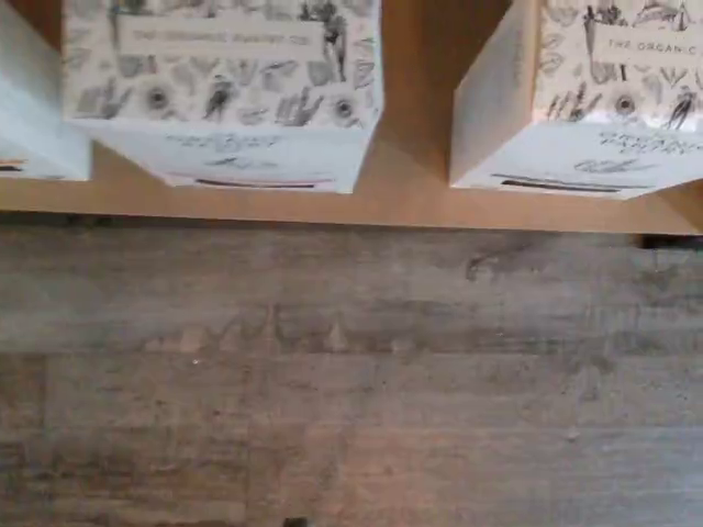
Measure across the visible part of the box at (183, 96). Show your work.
True size ≈ 12.1 cm
Edges: (64, 96), (382, 96)
Size in the image = 382 − 64 = 318 px
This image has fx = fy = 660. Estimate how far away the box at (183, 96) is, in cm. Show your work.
Depth = focal length × true size ÷ size in the image = 660 × 12.1 ÷ 318 = 25.1 cm
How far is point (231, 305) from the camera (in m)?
0.50
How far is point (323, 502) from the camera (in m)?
0.50
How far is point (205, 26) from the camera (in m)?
0.25
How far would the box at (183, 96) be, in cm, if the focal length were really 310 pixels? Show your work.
Depth = focal length × true size ÷ size in the image = 310 × 12.1 ÷ 318 = 11.8 cm
